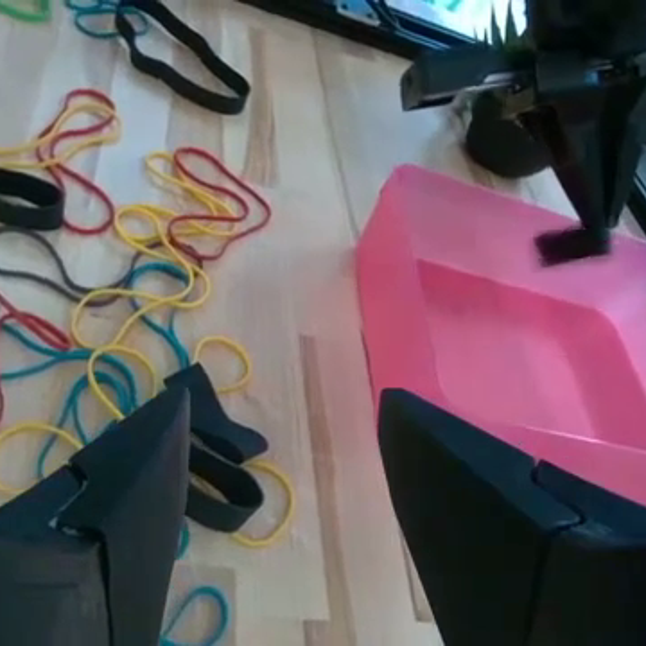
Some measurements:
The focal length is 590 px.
<question>right of the claw: the bright pink translucent bin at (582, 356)?</question>
<answer>Yep.</answer>
<question>Advance the TCP 6 in along its approach direction: would it remain short of the bright pink translucent bin?</question>
<answer>Yep.</answer>
